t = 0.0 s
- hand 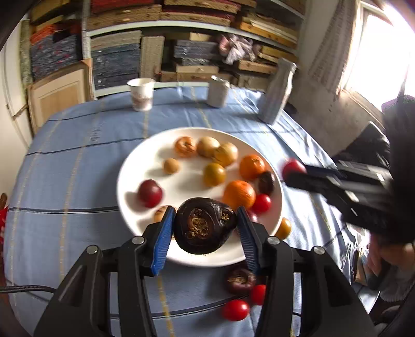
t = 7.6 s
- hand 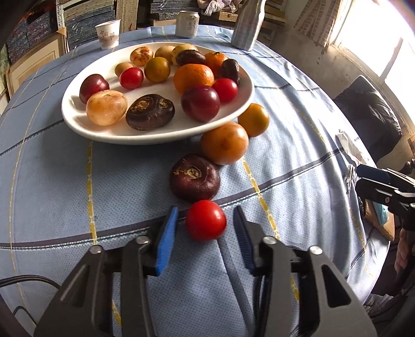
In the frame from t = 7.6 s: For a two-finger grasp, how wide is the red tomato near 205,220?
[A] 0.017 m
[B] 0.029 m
[B] 0.029 m
